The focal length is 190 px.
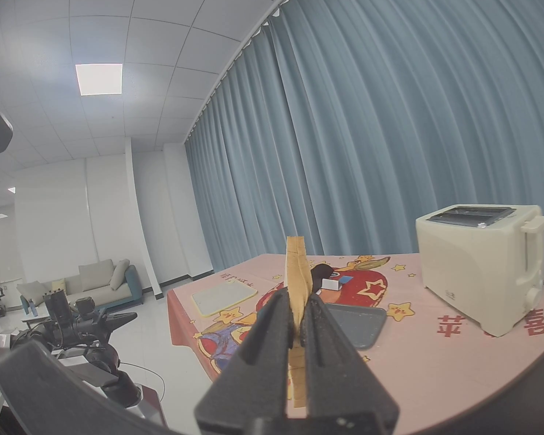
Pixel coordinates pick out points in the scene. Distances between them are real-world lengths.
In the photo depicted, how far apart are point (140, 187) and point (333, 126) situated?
13.133 ft

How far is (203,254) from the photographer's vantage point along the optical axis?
388.9 cm

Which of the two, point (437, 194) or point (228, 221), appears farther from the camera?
point (228, 221)

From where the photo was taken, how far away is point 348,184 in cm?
119.8

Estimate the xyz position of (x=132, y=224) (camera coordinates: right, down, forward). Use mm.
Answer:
(-2763, 205, 3406)

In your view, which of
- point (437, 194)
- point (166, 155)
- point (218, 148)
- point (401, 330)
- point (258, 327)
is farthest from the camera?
point (166, 155)

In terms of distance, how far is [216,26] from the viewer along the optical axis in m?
1.327

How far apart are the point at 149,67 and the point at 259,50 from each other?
1318mm

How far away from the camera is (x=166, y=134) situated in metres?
3.296

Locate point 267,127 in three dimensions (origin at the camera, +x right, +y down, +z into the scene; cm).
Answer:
(-5.8, -83.6, 166.7)

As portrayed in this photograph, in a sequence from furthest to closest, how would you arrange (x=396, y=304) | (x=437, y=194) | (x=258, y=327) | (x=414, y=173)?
1. (x=414, y=173)
2. (x=437, y=194)
3. (x=396, y=304)
4. (x=258, y=327)

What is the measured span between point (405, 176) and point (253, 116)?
5.042 ft

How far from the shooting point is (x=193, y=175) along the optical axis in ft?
12.228

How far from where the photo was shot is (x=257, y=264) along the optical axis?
98.0cm

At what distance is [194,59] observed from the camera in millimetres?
1719

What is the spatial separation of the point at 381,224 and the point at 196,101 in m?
3.039

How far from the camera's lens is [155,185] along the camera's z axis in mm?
3767

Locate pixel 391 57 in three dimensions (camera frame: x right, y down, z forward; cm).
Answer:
(64.6, -88.5, 70.4)

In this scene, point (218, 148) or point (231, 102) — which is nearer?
point (231, 102)

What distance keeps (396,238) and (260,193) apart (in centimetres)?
134.5

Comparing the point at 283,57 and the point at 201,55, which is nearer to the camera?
the point at 283,57

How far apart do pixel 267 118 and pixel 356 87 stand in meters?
0.882

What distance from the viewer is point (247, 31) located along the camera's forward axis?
4.848ft
